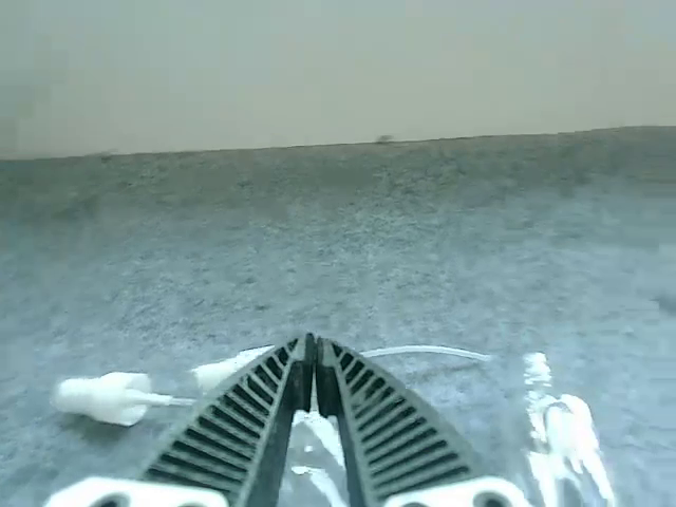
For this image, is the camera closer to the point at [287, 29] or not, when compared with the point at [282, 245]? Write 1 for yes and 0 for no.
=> 0
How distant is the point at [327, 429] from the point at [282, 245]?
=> 0.144 m
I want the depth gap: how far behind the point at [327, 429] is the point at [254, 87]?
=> 0.194 m
